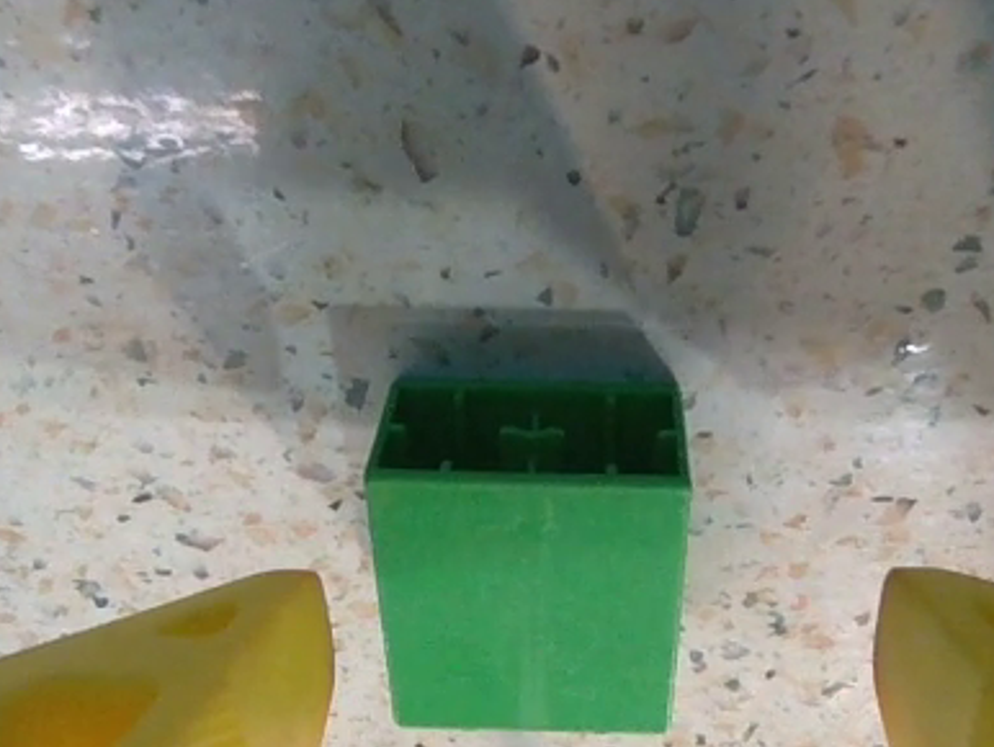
depth from camera for the smooth plastic green brick
Answer in cm. Roughly is fine.
Answer:
approximately 10 centimeters
Hey, how wide's the smooth plastic green brick (cm)? Roughly is fine.
Answer:
approximately 3 centimeters
